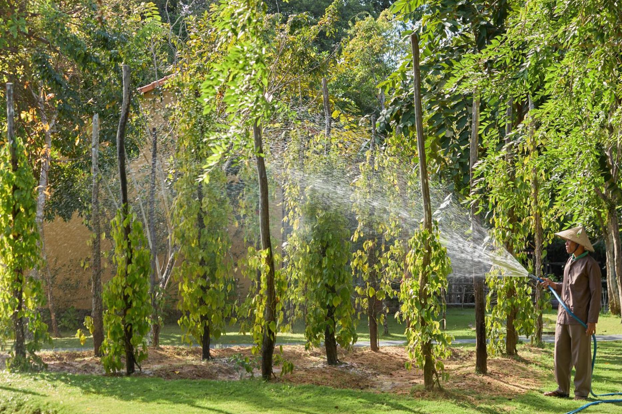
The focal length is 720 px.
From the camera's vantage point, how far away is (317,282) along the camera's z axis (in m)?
9.27

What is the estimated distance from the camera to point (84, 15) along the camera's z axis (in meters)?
13.0

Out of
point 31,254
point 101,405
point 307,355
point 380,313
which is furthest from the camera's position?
point 380,313

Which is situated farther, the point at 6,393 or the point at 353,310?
the point at 353,310

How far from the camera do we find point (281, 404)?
6.52 m

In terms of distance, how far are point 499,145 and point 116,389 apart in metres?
6.30

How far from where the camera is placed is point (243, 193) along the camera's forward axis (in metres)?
11.9

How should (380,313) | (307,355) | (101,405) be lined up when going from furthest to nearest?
(380,313)
(307,355)
(101,405)

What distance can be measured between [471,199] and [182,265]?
151 inches

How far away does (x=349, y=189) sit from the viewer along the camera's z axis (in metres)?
10.7

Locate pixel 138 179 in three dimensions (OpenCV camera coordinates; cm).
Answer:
(-363, -59, 1517)

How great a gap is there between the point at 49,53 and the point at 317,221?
22.2ft

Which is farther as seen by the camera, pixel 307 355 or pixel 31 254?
pixel 307 355

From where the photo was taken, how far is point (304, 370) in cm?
865

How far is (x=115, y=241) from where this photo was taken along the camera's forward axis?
8228 mm

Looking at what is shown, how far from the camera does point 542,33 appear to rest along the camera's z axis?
6.69 metres

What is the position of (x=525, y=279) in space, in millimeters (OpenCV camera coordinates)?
(2661, 904, 8985)

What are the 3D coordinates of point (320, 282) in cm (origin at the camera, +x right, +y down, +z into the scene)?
(13, 97, 924)

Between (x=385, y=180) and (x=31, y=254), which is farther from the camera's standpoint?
(x=385, y=180)

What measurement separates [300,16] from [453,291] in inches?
453

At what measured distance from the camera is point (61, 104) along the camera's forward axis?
12053mm

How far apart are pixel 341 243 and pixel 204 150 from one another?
7.23 ft

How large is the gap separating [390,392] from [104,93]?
7.82 m
